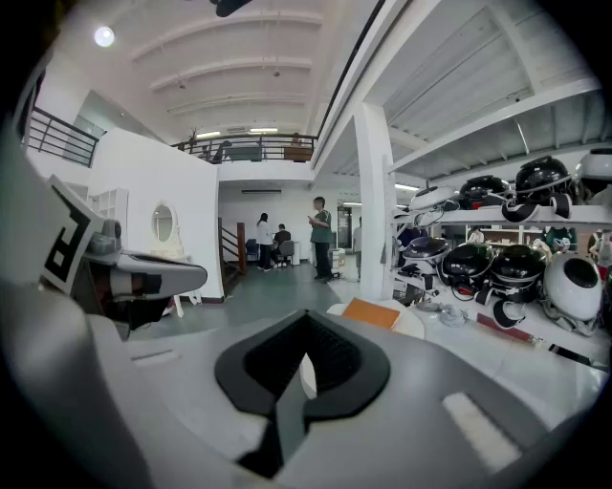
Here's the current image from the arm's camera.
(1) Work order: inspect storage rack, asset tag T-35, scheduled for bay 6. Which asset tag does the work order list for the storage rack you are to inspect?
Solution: Asset tag T-35
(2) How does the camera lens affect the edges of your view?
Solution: The wide fisheye lens bends straight lines and leaves the corners dark.
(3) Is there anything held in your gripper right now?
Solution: No, I don't see anything held in my gripper.
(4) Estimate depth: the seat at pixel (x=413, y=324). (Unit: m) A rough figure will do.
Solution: 0.7 meters.
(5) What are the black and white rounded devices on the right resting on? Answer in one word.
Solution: Shelves
